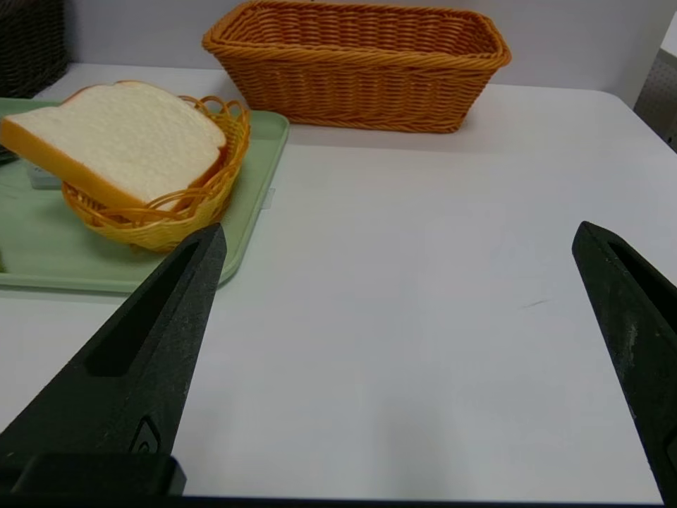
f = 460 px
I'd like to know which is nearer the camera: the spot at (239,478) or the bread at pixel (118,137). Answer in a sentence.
Between the spot at (239,478) and the bread at pixel (118,137), the one that comes first in depth is the spot at (239,478).

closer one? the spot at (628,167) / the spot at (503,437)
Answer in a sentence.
Depth-wise, of the spot at (628,167) and the spot at (503,437), the nearer is the spot at (503,437).

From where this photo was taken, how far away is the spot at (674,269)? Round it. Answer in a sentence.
The range from the camera to the spot at (674,269) is 31 cm.

